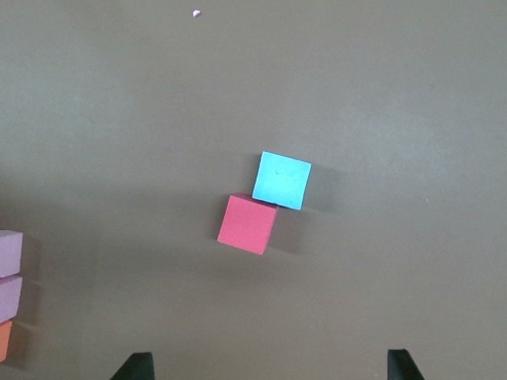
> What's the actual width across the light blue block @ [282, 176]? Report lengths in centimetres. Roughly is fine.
6 cm
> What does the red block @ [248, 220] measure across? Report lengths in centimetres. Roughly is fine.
6 cm
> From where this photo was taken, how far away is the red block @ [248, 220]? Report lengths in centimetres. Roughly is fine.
49 cm
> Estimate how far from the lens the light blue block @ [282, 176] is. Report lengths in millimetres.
481 mm
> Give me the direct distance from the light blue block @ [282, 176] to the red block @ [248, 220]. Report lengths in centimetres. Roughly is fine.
7 cm
